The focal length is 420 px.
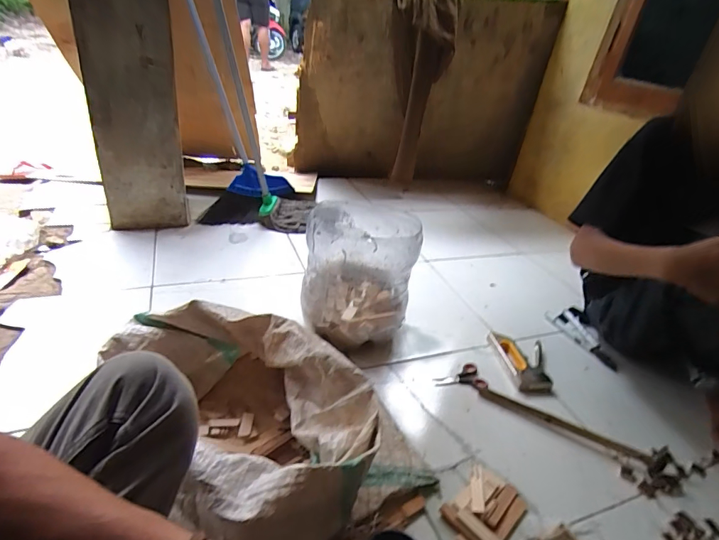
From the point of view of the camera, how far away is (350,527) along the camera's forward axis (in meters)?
0.581

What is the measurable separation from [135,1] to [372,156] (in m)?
1.059

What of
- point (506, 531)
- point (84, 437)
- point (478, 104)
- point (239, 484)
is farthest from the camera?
point (478, 104)

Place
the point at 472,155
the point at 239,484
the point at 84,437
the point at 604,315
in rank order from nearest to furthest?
the point at 84,437 < the point at 239,484 < the point at 604,315 < the point at 472,155

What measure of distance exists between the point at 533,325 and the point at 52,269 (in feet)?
4.043

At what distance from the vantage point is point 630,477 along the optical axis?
0.728m

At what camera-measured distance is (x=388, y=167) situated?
186.6cm

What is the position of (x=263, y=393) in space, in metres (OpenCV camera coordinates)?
(-0.180, 0.231, 0.777)

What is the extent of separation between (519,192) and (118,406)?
1.847 metres

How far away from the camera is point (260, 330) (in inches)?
28.15

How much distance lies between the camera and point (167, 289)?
3.417 feet

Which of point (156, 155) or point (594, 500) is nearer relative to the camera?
point (594, 500)

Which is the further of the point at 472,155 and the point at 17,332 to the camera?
the point at 472,155

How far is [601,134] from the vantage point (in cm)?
155.4

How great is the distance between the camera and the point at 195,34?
4.311ft

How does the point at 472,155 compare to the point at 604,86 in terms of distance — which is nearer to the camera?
the point at 604,86

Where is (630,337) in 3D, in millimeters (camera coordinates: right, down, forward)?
(597, 149, 917)

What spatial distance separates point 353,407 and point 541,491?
1.215ft

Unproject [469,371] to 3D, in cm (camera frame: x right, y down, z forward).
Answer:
(24.1, 22.1, 90.8)

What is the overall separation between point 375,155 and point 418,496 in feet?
4.896

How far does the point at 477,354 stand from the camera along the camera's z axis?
971mm

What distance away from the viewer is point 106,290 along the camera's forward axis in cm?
100.5

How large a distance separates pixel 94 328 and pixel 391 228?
70.2cm
